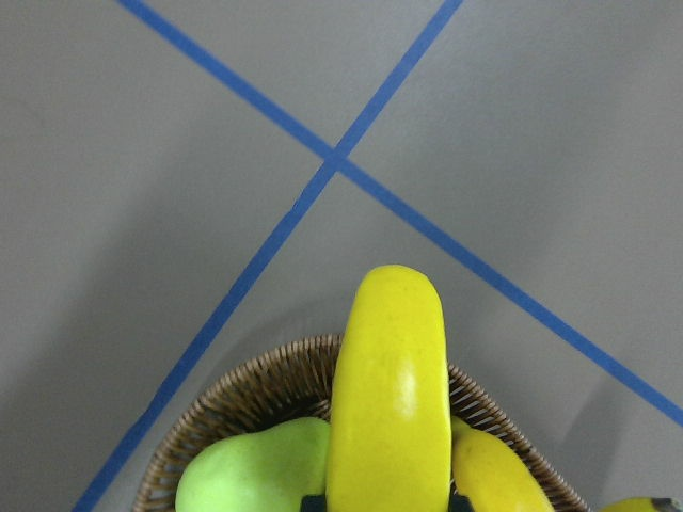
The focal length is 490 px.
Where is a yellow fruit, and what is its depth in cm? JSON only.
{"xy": [390, 424], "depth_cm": 14.2}
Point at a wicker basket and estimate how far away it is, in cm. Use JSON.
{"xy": [283, 384], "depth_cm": 28.7}
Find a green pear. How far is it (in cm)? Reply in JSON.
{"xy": [259, 472], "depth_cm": 24.7}
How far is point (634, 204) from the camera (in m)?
0.35
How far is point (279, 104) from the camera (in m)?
0.32
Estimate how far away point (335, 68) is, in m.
0.33
